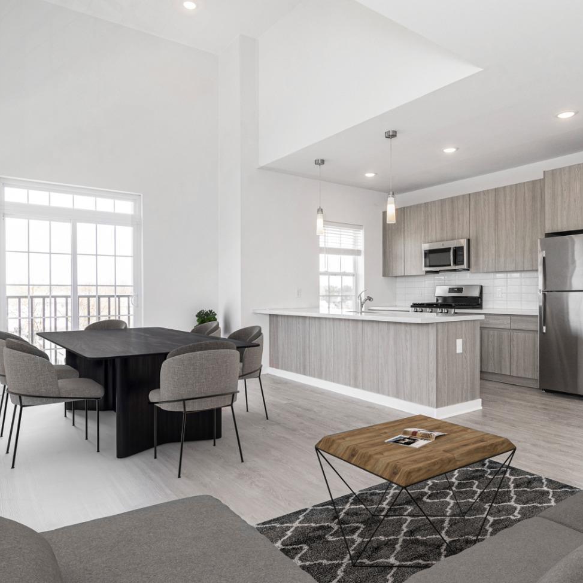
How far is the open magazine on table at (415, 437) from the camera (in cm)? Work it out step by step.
Edge pixels: (385, 441), (446, 433)
Actual size ≈ 27.2 cm
Apparent size = √((446 - 385)² + (441 - 433)²) = 62 px
Focal length ≈ 490 px
Distance = focal length × actual size / apparent size = 490 × 27.2 / 62 = 215.0 cm
